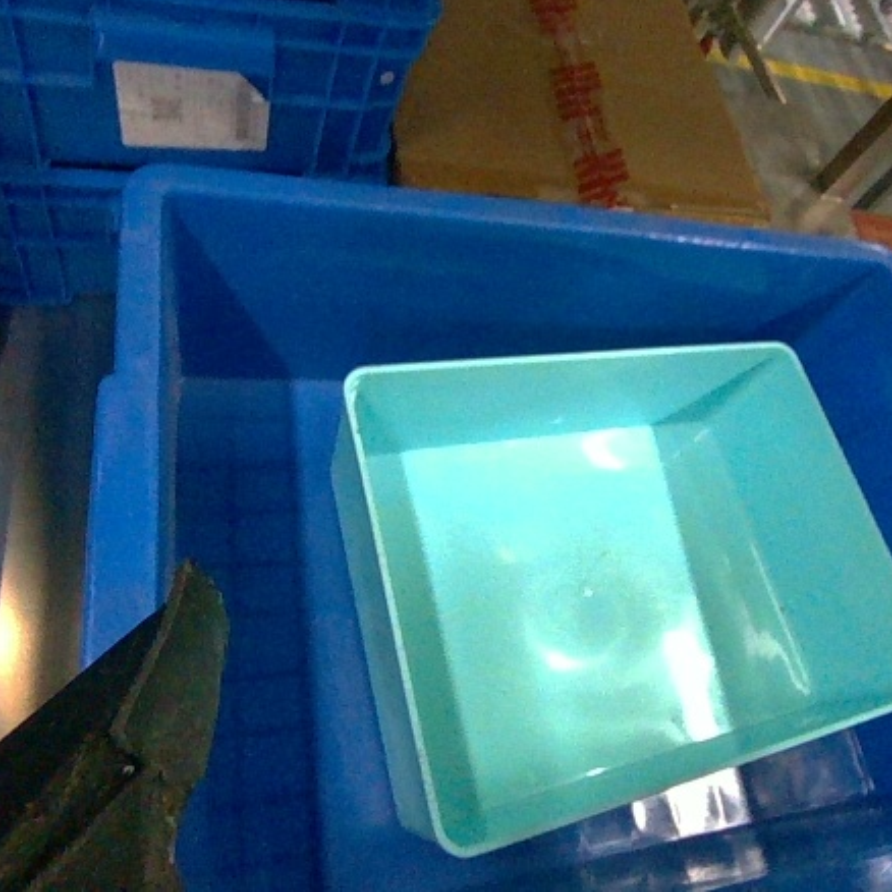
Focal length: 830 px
Q: Report the vector from the camera to the white label as three numbers in millimetres, with axes x right, y down, z forward.
A: (-213, -206, 535)
